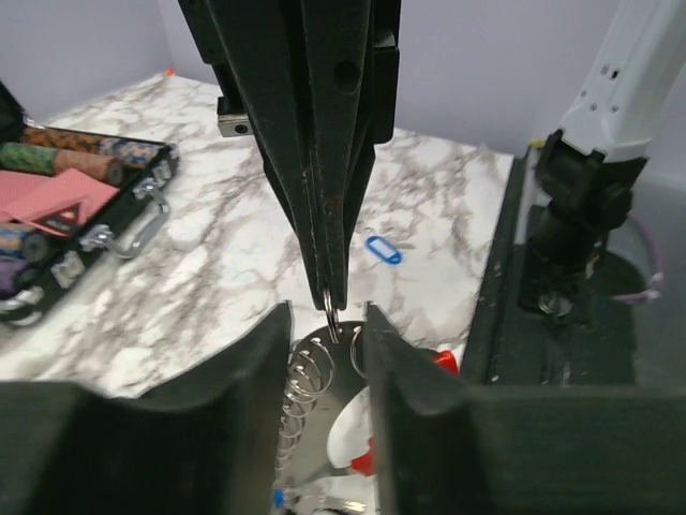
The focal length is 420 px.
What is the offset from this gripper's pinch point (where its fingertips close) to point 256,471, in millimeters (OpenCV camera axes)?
(-11, 23, -67)

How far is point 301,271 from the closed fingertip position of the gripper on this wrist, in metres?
0.30

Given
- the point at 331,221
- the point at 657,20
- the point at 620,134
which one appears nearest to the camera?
the point at 331,221

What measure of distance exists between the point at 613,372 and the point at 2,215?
630mm

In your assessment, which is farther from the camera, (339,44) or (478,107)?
(478,107)

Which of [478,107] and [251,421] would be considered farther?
[478,107]

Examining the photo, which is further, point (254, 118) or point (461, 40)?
point (461, 40)

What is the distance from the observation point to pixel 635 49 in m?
0.32

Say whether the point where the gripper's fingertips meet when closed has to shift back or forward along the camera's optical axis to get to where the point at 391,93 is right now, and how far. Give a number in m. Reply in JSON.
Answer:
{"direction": "forward", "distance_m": 0.022}

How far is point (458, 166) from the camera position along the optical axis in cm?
64.4

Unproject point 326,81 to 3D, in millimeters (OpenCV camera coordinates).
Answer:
(-6, -56, 128)

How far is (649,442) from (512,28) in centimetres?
73.3

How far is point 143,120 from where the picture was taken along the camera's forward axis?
690 millimetres

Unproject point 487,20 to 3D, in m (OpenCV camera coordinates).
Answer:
(0.214, -0.366, 0.631)

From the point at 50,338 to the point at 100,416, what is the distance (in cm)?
40.9

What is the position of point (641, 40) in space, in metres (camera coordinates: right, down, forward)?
(0.226, -0.170, 0.318)

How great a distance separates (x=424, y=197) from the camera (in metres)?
0.57

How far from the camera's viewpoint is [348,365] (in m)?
0.17

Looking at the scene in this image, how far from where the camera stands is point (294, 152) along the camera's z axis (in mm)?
137

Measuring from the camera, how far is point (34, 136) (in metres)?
0.54

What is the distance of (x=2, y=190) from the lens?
476 mm

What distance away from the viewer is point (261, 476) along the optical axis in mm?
86

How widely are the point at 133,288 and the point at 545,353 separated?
40.3 centimetres

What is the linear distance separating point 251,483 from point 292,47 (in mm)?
116

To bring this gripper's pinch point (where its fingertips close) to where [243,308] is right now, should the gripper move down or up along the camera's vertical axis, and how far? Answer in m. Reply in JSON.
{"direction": "down", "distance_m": 0.026}

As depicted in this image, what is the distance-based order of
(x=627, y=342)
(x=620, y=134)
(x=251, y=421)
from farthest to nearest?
(x=627, y=342), (x=620, y=134), (x=251, y=421)

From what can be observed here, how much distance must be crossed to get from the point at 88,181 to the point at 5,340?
0.677ft
